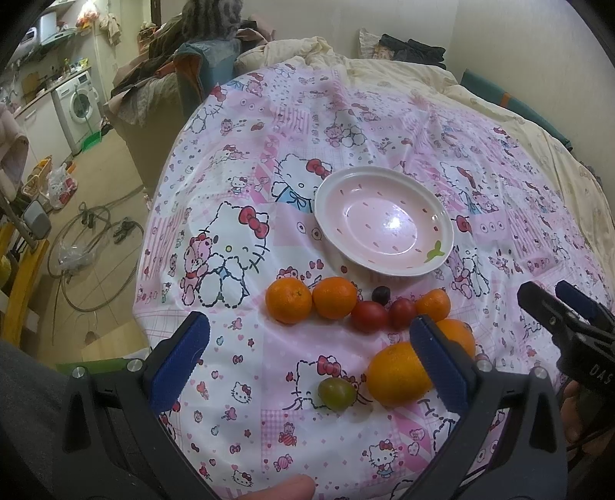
Q1. width of the smaller orange?
A1. about 4 cm

Q2. Length of the straight line joining the large orange at (398, 375) and the smaller orange at (288, 300)?
A2. about 12 cm

Q3. The smaller orange — depth?
A3. about 21 cm

Q4. Give me the range from the camera to the green-red tomato.
A4. about 17 cm

Q5. depth from camera for the large orange
A5. about 16 cm

